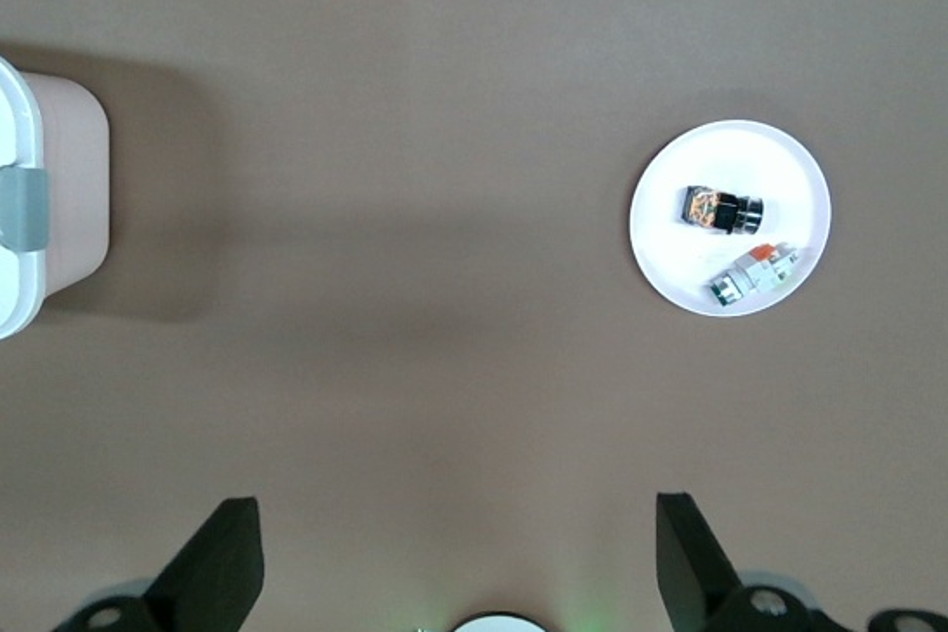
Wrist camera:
the white plate distance to camera: 62.0 centimetres
the white plate breadth: 18.4 centimetres
